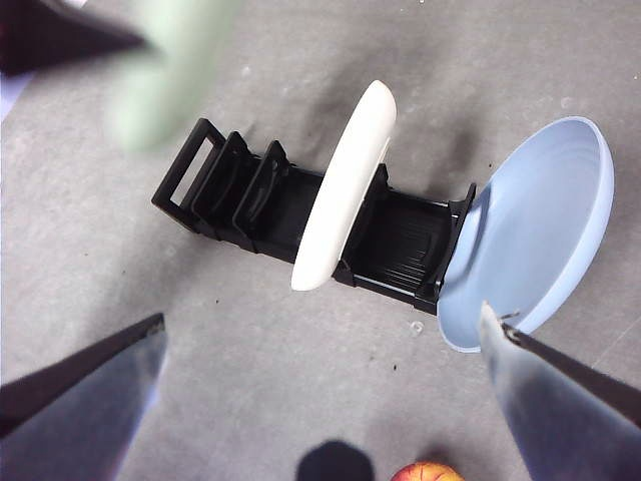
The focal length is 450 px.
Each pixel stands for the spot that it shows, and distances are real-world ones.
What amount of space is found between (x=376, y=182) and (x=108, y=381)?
1.215 feet

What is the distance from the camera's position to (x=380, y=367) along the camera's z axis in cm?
43.9

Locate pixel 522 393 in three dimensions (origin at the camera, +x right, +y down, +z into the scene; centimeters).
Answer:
(4.7, 3.8, 11.0)

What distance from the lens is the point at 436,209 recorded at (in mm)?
472

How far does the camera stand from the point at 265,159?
486mm

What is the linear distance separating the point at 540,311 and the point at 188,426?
36.7cm

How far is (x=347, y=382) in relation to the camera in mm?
442

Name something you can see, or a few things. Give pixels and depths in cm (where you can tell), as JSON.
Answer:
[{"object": "apple", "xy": [426, 471]}, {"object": "rack", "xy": [291, 214], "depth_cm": 53.2}]

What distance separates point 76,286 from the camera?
1.910ft

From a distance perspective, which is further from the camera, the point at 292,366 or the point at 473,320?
the point at 292,366

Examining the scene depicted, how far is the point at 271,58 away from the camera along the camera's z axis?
652 mm

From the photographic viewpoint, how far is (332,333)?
46.6 centimetres

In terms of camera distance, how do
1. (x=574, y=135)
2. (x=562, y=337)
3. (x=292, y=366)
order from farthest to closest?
(x=292, y=366) → (x=562, y=337) → (x=574, y=135)

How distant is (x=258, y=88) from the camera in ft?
2.081

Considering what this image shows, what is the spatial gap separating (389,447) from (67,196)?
0.550m

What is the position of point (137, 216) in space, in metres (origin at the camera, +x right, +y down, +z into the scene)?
(-0.252, -0.029, 0.600)

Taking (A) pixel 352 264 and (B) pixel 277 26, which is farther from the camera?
(B) pixel 277 26

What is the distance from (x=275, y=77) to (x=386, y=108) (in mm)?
340
